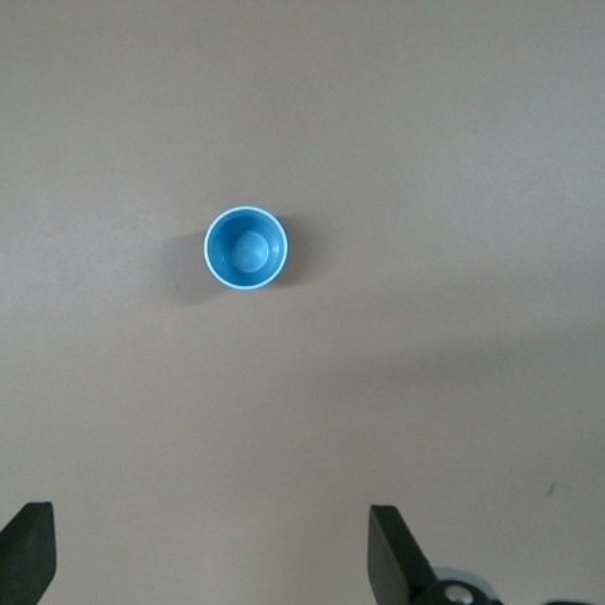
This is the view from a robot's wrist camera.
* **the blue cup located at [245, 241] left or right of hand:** right
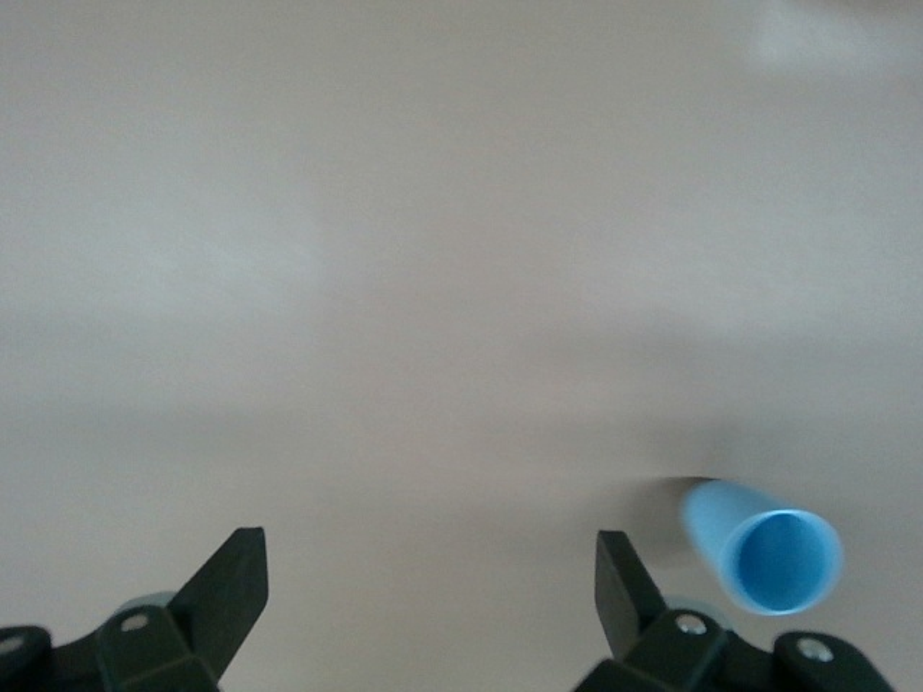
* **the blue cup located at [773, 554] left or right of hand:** right
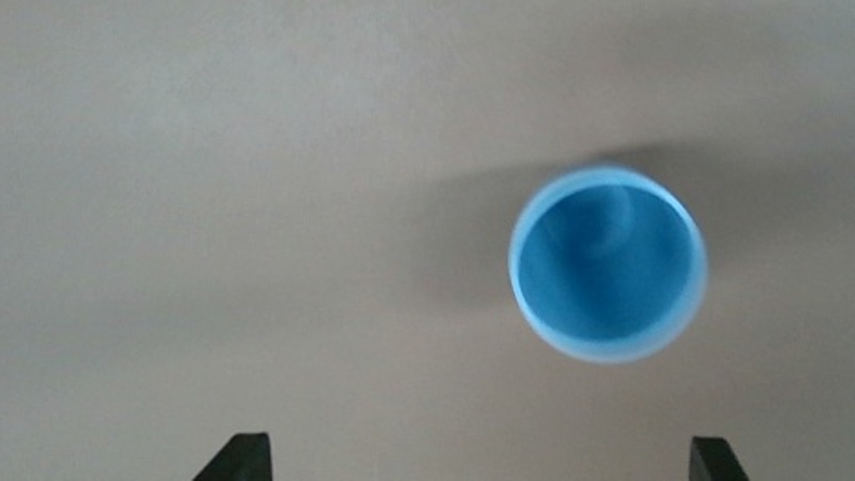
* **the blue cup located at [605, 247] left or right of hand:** right
